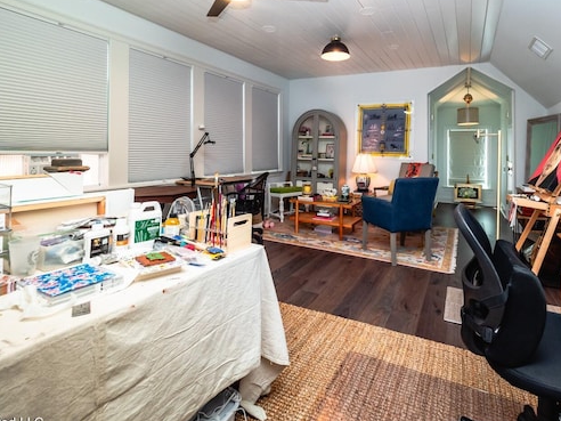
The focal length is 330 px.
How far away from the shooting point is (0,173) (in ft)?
10.4

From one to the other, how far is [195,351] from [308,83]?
20.2ft

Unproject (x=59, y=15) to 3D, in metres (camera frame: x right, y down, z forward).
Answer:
(-2.03, -1.81, 3.17)

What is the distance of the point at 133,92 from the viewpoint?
387 cm

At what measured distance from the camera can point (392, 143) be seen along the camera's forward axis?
573 centimetres

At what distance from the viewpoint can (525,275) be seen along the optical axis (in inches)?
38.6

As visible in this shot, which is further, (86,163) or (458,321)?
(86,163)

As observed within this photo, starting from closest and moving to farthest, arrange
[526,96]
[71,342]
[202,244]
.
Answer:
[71,342], [202,244], [526,96]

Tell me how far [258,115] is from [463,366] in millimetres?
5055

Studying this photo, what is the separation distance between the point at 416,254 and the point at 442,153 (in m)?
5.99

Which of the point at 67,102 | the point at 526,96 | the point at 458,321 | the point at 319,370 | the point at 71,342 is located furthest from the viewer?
the point at 526,96

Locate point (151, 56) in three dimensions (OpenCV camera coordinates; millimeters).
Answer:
(-1526, -1841, 4001)

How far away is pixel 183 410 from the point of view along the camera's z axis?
1.14 metres

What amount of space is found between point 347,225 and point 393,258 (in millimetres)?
963

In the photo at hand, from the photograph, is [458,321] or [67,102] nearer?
[458,321]

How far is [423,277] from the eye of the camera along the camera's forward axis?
120 inches

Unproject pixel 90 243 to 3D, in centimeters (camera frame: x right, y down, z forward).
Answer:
(-67, 12, 124)

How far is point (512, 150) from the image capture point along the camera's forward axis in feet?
15.9

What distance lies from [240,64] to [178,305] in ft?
16.4

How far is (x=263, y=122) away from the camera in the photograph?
6039mm

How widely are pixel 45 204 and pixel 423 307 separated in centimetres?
243

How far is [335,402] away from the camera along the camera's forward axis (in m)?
1.55

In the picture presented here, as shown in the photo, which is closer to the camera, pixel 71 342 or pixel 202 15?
pixel 71 342
